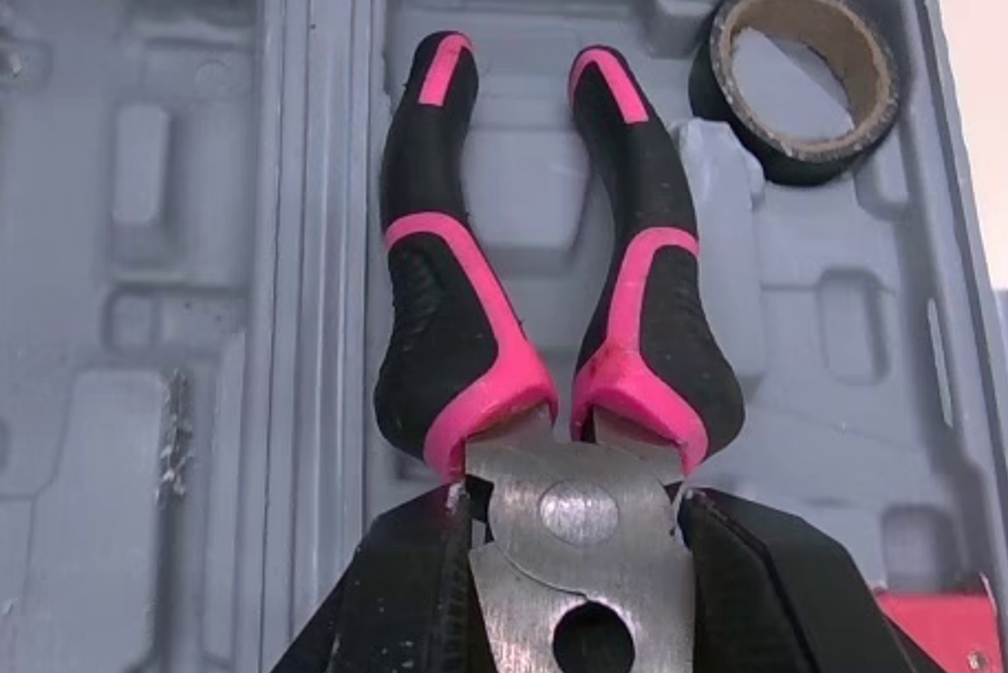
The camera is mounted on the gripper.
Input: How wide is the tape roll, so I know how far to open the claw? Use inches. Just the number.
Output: 1.7
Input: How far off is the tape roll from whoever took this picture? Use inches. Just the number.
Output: 6.6
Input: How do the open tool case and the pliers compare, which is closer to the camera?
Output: pliers
